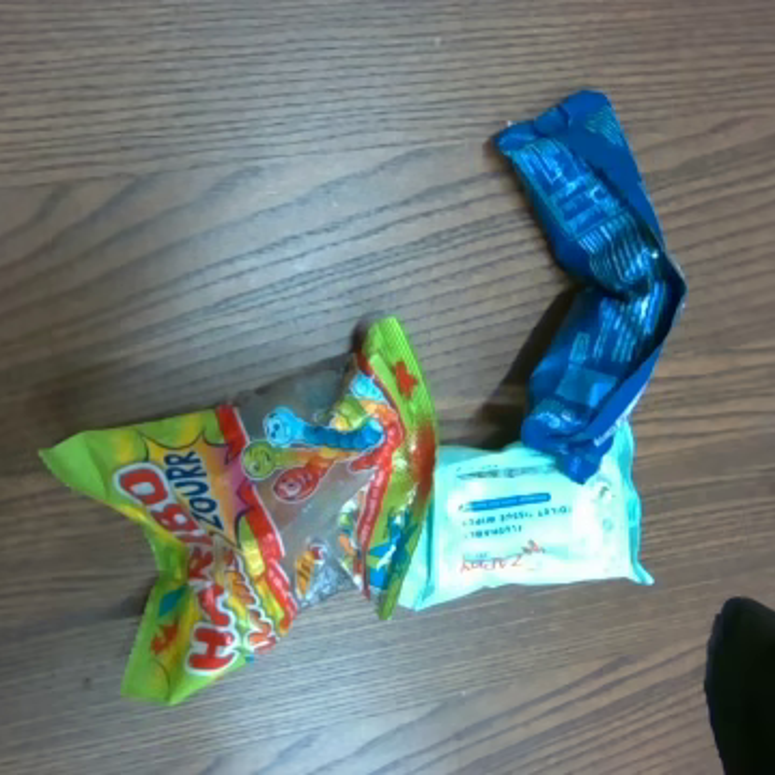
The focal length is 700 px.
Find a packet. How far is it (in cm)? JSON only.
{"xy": [526, 528], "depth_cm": 33.2}
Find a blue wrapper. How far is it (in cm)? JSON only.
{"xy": [569, 151], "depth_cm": 31.6}
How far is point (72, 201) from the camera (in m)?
0.30
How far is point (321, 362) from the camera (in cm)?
33.6
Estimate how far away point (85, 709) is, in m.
0.34
